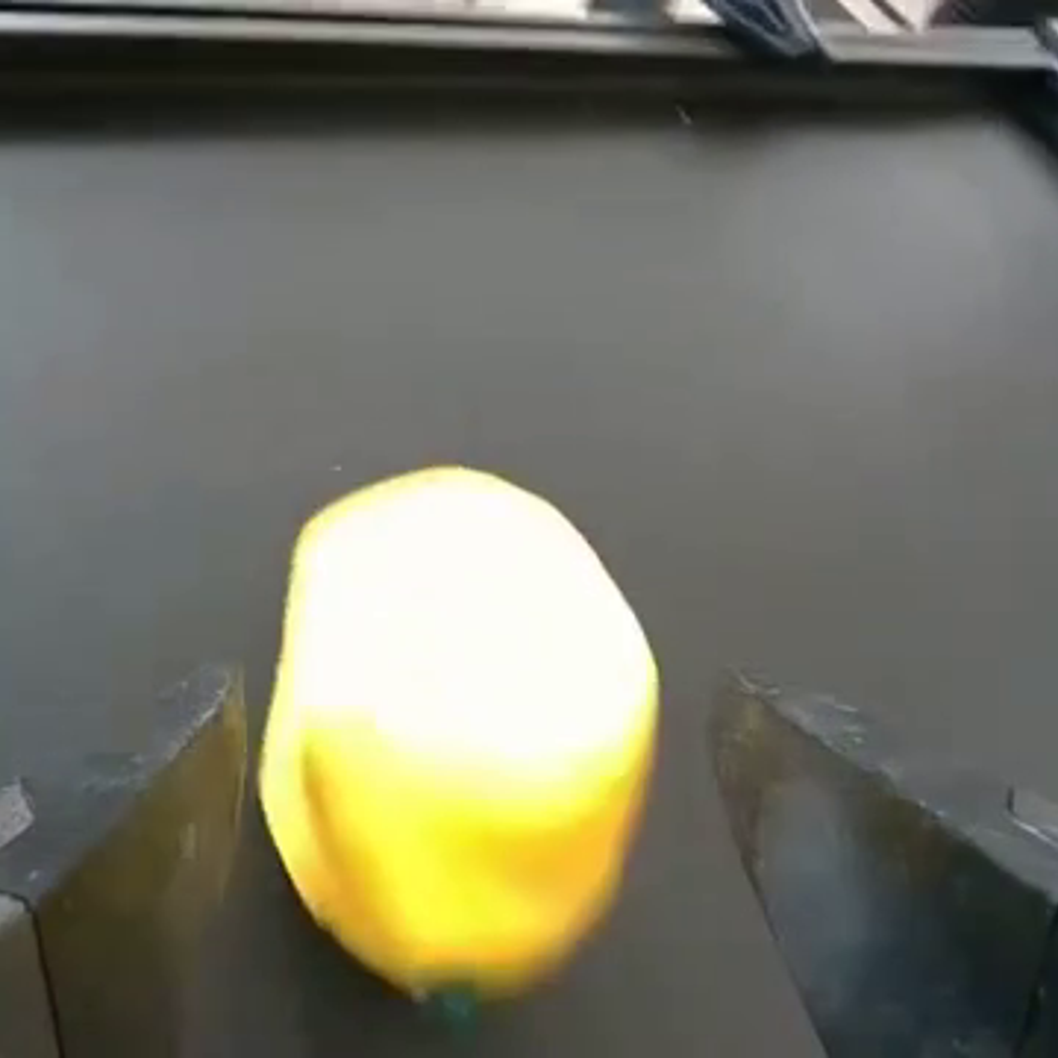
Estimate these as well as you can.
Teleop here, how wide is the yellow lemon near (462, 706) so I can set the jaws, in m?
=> 0.046m
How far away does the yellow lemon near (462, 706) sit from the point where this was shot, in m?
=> 0.106m
